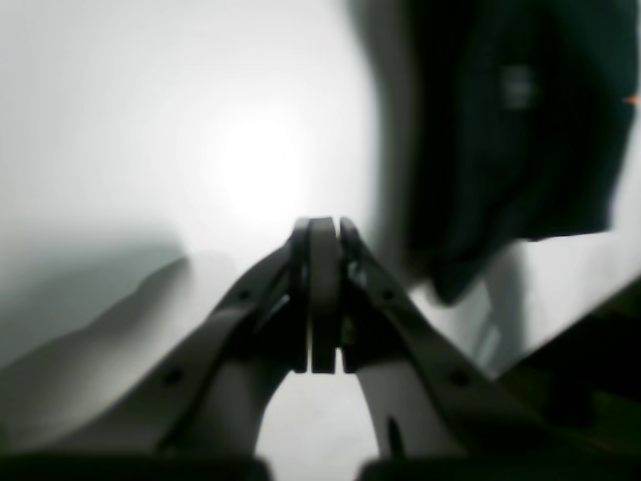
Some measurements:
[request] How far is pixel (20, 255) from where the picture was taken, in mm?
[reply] Approximately 116 millimetres.
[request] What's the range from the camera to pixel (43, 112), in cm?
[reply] Approximately 11.5 centimetres.
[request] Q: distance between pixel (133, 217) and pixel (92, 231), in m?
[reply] Approximately 0.014 metres.
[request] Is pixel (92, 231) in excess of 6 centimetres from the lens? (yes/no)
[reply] Yes.
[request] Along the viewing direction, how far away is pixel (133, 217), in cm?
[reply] Approximately 13.3 centimetres.
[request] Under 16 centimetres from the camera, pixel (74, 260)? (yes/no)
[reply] Yes.
